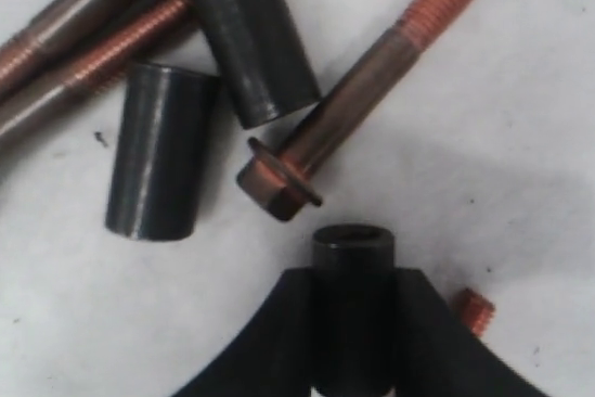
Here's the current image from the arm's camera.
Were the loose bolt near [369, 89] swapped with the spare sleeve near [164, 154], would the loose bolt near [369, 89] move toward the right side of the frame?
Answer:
no
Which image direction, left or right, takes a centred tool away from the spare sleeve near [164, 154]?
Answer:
right
